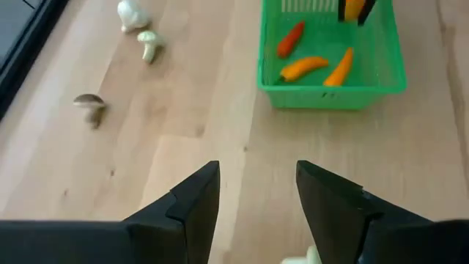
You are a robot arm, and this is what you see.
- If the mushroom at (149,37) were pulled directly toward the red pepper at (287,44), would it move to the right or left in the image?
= right
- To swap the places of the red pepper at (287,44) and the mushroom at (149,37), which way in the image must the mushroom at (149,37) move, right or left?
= right
